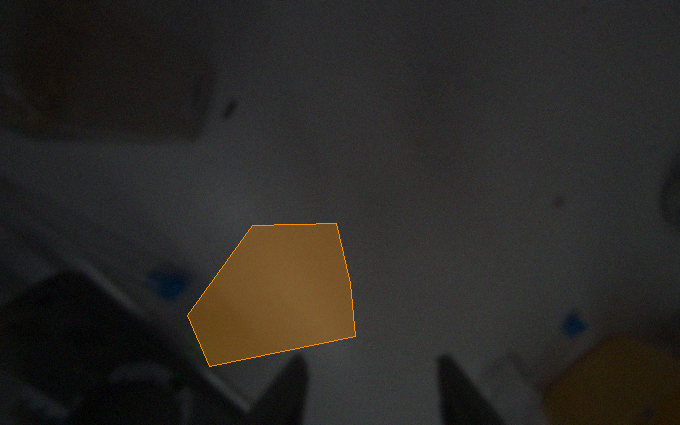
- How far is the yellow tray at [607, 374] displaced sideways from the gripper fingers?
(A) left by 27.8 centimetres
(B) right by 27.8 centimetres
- B
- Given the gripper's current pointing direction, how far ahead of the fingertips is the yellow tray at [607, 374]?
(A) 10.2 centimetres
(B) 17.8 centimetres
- A
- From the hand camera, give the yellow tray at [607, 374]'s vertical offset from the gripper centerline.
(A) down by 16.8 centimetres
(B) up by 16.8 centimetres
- A
